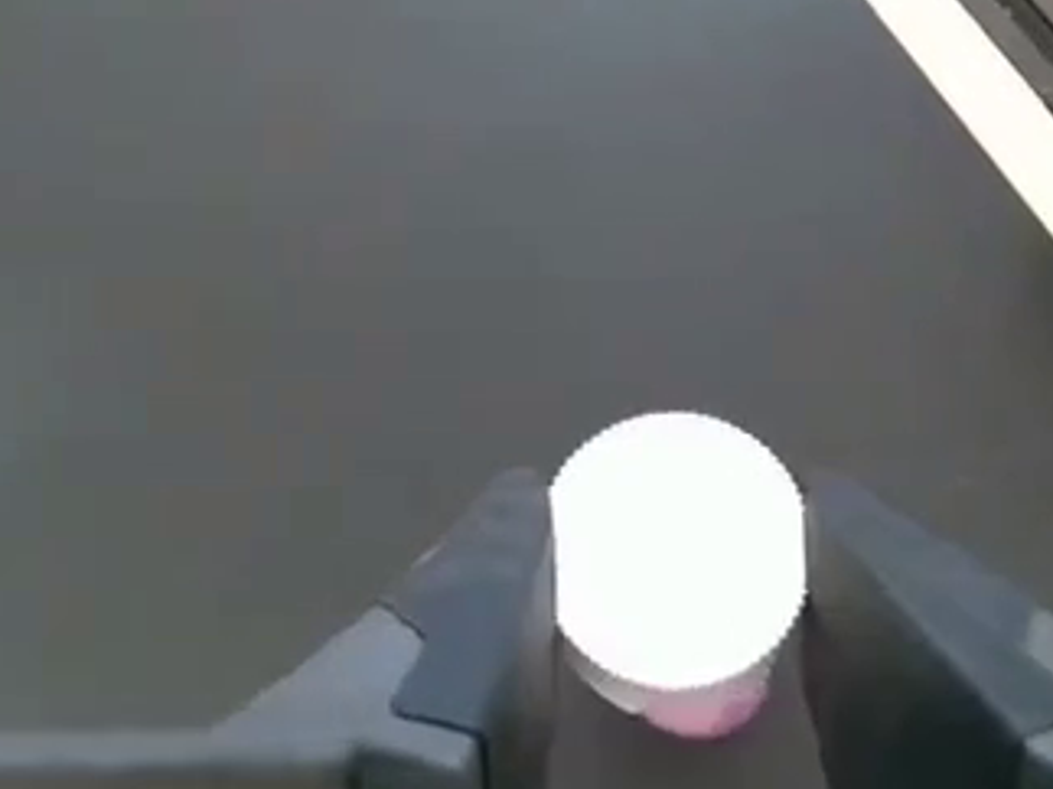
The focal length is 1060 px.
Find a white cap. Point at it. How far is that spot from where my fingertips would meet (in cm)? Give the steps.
Where the fingertips would meet: at (670, 538), depth: about 11.0 cm
White cap: at (676, 542), depth: about 10.2 cm
Ahead = object depth - fingertip depth = 10.2 - 11.0 = -0.8 cm
Right of the fingertips: about 0.0 cm
Down from the fingertips: about -0.1 cm
Distance = sqrt(ahead^2 + right^2 + down^2) = sqrt((-0.8)^2 + 0.0^2 + (-0.1)^2) = 0.8 cm
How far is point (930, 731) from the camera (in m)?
0.07
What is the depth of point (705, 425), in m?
0.11
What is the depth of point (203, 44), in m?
0.21
